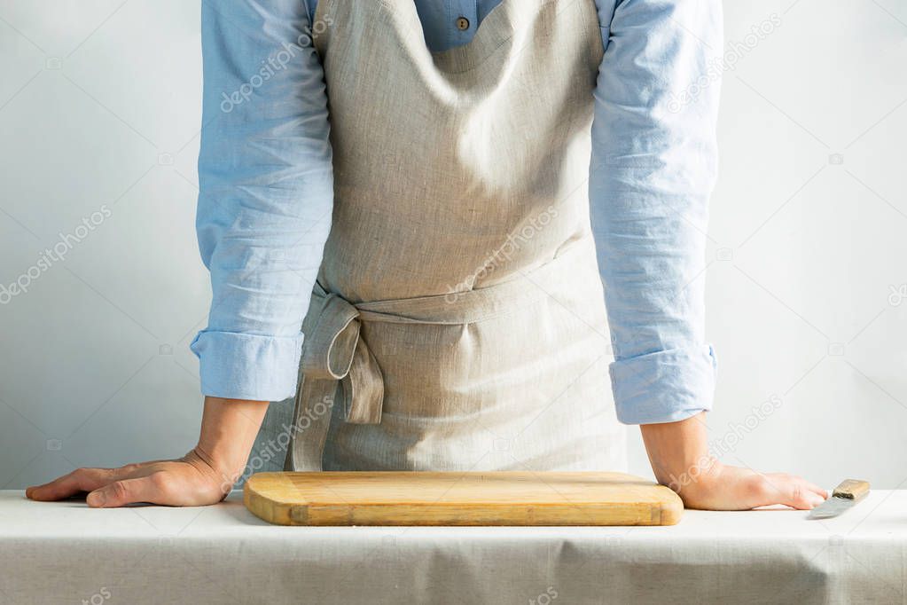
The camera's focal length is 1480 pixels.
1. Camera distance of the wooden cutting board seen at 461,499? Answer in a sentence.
The wooden cutting board seen at 461,499 appears at a camera distance of 1.30 m.
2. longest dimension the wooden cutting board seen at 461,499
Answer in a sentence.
Physically, the wooden cutting board seen at 461,499 is about 0.39 m in length.
